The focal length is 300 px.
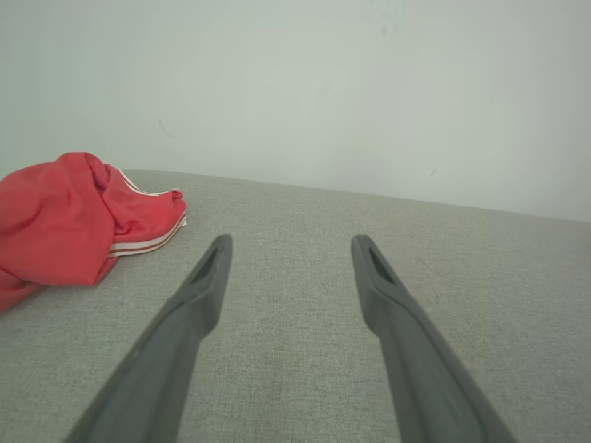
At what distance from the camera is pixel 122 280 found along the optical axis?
0.26 m

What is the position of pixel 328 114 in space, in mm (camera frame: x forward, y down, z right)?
(569, -205, 62)

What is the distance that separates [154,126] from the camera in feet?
1.87

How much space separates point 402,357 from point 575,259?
0.48 meters

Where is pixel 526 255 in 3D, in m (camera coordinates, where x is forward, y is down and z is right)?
(0.386, 0.043, 0.293)

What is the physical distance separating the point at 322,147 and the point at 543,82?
431 mm

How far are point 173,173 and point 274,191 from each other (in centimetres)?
16.7

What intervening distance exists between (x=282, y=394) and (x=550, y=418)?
7.68 inches

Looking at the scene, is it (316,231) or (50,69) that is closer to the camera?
(316,231)

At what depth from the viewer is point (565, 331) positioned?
28.2 centimetres

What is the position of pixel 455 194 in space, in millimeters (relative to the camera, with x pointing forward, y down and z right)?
(668, -61, 353)

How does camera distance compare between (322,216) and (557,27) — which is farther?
(557,27)

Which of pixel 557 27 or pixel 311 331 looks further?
pixel 557 27

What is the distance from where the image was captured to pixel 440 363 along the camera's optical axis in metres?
0.06

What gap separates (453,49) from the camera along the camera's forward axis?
0.52 m

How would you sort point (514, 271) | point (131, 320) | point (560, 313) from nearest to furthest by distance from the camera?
point (131, 320) → point (560, 313) → point (514, 271)

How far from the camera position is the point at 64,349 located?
8.15 inches

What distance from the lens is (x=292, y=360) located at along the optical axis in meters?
0.22

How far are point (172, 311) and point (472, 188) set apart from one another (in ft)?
2.39

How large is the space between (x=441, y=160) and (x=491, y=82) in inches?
6.50

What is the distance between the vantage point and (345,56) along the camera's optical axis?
51.8 cm

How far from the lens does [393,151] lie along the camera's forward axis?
611mm

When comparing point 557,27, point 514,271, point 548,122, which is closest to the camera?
point 514,271
